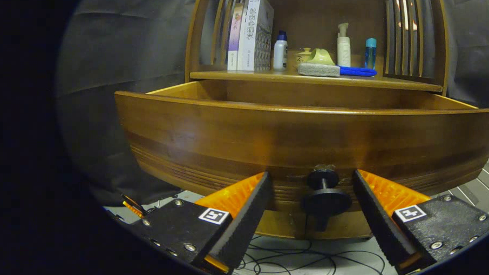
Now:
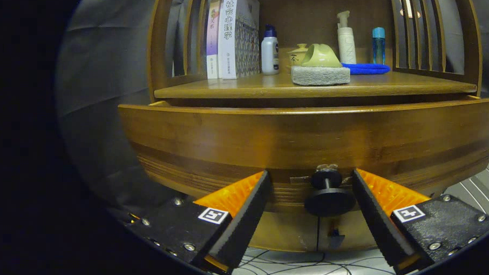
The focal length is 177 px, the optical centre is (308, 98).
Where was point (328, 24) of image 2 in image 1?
[331, 33]
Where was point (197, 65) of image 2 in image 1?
[221, 57]
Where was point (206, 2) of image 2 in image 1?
[231, 6]
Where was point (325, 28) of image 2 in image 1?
[327, 36]
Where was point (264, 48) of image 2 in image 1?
[276, 49]
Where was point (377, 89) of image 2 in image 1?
[356, 81]
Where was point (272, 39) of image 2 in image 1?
[283, 42]
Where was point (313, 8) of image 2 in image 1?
[319, 18]
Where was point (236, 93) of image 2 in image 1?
[259, 77]
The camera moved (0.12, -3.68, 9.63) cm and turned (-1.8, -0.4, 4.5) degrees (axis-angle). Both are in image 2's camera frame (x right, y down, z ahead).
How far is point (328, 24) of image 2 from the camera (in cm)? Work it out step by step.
Match in image 1: (331, 33)
Lens distortion: too large to triangulate
Depth by eye ≈ 50.6 cm
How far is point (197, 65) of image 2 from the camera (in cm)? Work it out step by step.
Match in image 1: (221, 57)
Lens distortion: too large to triangulate
Depth by eye ≈ 33.0 cm
